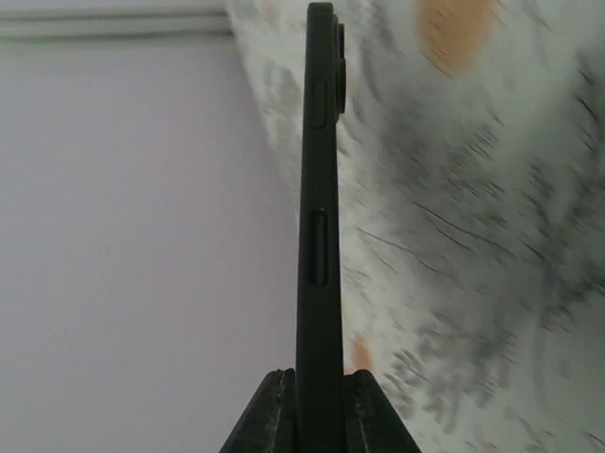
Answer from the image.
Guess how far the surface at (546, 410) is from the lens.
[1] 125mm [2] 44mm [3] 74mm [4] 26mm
1

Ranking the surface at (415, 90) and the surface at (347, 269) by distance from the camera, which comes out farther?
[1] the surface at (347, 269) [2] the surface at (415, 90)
1

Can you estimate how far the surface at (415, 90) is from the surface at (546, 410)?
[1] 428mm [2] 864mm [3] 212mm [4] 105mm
4

